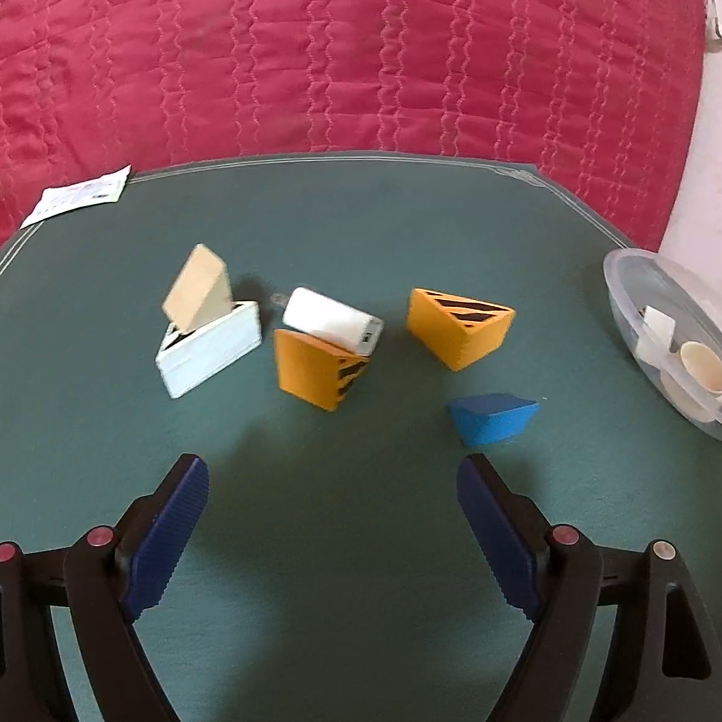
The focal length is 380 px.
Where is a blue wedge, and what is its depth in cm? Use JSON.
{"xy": [492, 417], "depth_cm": 15.2}
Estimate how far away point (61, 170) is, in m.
0.403
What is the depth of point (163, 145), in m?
0.430
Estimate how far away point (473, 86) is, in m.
0.435
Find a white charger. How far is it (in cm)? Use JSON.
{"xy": [333, 323], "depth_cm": 18.3}
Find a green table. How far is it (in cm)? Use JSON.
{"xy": [333, 229], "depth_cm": 31.0}
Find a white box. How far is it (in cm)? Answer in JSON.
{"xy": [209, 349], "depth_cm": 17.9}
